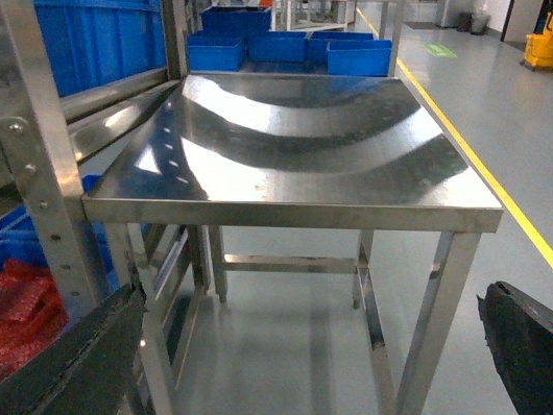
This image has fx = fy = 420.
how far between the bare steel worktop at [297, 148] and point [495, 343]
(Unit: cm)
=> 60.6
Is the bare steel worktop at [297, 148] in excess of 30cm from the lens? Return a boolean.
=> True
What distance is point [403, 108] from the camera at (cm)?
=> 85.7
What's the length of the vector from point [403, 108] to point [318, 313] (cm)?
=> 80.5
